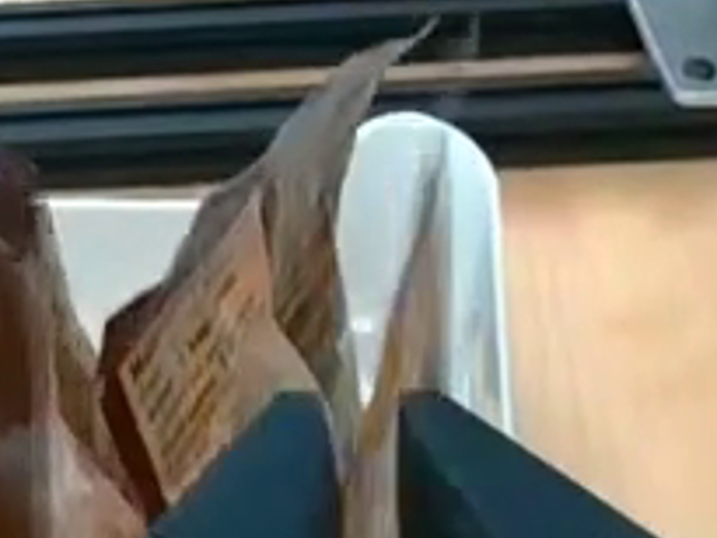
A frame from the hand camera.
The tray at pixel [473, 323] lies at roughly 19 centimeters from the camera.
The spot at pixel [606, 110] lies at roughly 33 centimeters from the camera.
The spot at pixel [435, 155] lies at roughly 21 centimeters from the camera.
